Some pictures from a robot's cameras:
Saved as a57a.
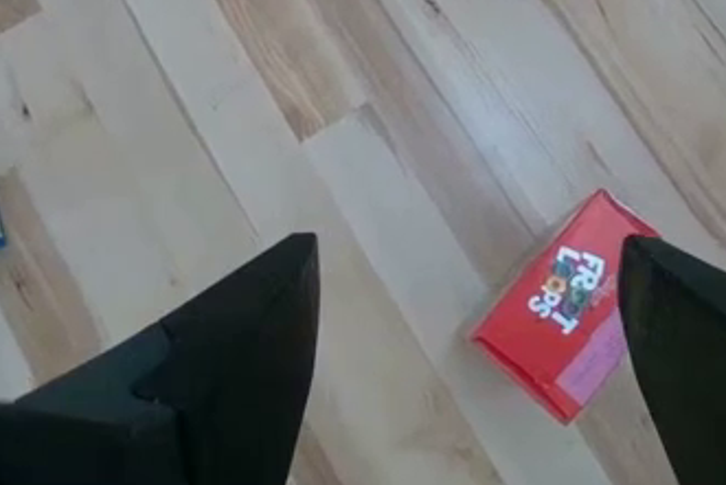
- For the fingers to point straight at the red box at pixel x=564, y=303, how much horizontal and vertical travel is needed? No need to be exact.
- right by 2 inches; down by 3 inches
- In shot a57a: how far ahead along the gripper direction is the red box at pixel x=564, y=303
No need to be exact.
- 4 inches
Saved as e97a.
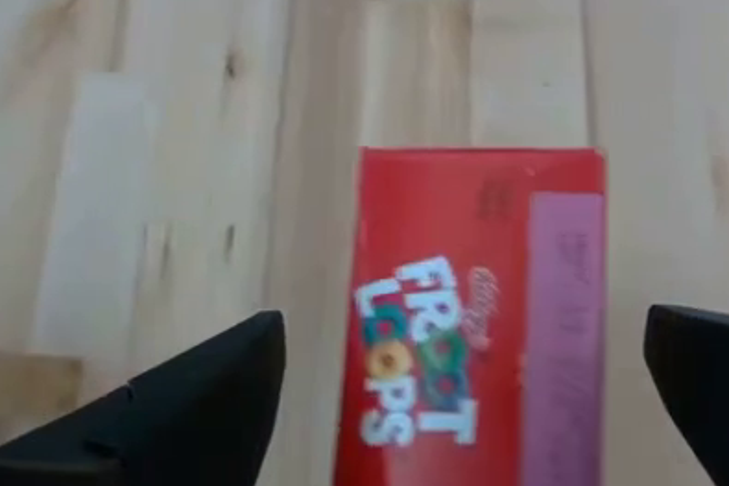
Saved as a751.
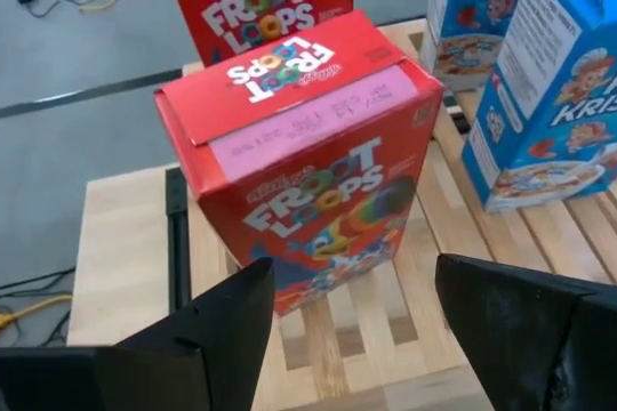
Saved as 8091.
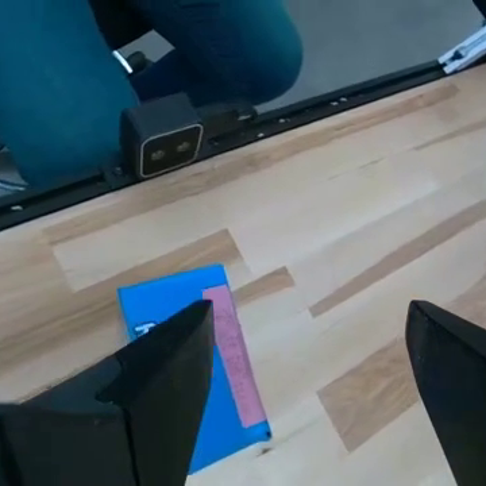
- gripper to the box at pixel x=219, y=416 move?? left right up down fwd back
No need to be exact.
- left by 1 inch; down by 2 inches; forward by 1 inch
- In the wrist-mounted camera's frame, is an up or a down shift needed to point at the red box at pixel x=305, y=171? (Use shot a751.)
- up
